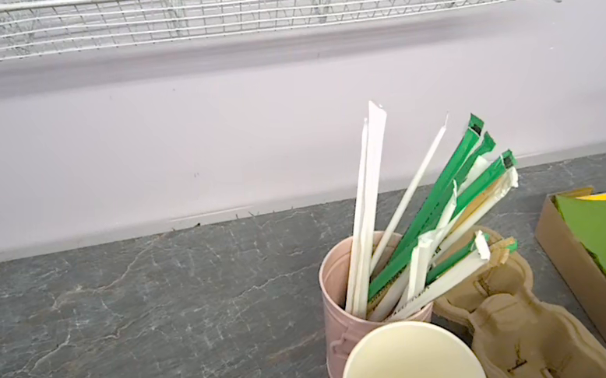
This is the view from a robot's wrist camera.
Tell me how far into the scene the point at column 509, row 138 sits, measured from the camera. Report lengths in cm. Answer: 70.4 centimetres.
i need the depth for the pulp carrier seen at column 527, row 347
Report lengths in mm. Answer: It's about 452 millimetres away.
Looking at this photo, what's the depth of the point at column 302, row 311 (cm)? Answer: The point at column 302, row 311 sits about 53.6 centimetres away.
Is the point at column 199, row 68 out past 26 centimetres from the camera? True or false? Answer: true
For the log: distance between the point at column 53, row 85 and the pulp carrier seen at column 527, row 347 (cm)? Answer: Straight line: 51.7 centimetres.
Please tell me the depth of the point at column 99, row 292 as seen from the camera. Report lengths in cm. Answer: I'd say 57.7 centimetres.
